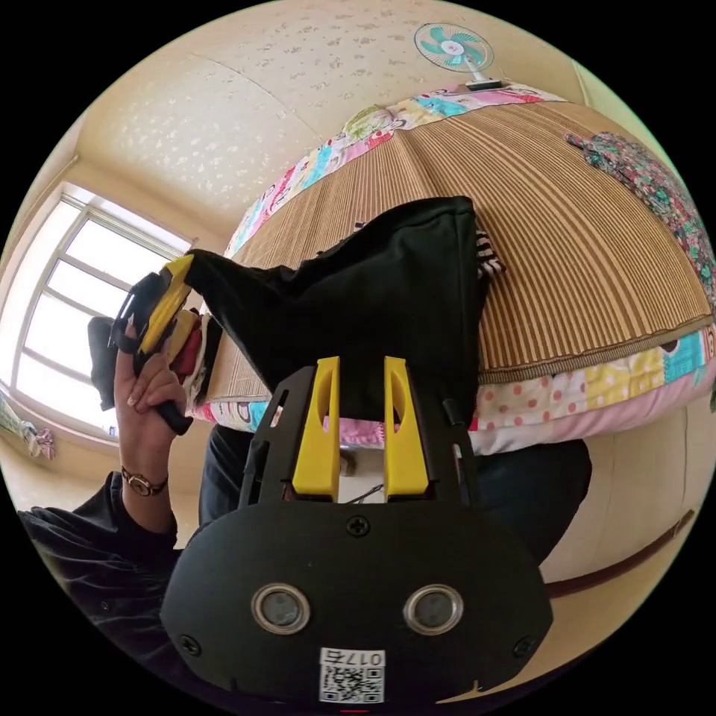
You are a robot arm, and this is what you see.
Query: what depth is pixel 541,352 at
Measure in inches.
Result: 5.7 inches from the camera.
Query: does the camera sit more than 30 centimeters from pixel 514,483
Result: No
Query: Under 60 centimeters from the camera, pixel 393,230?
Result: Yes
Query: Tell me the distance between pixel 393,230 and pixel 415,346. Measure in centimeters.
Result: About 17.2 centimeters.
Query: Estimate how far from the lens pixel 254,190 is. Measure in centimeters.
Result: 114.6 centimeters from the camera.
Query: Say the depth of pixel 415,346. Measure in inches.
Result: Close to 7.4 inches.
